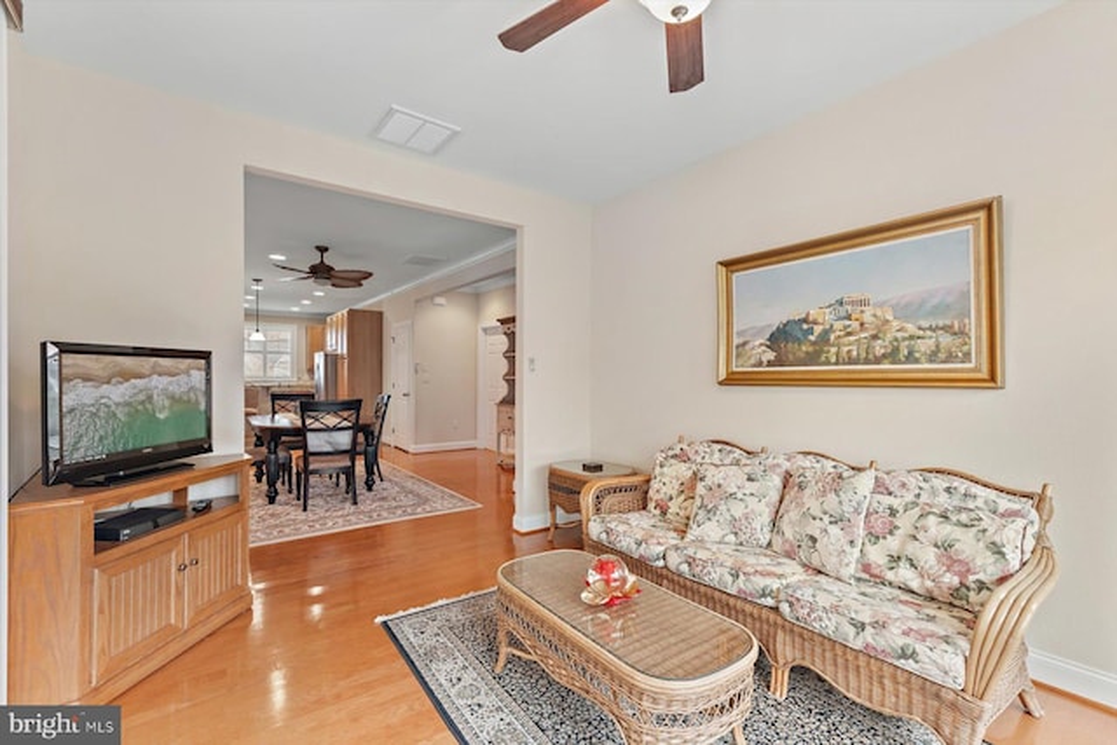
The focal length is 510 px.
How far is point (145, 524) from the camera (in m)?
2.07
